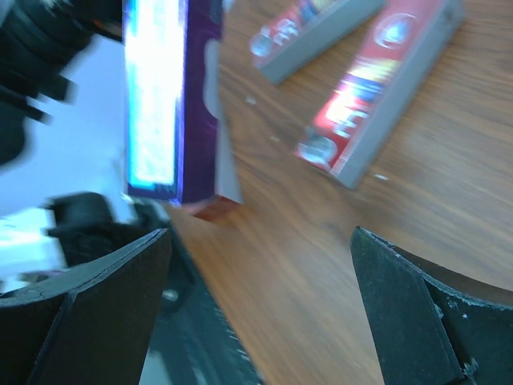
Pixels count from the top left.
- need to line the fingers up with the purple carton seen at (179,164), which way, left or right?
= left
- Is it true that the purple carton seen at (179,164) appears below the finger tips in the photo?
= no
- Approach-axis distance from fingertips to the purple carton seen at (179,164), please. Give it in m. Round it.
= 0.05
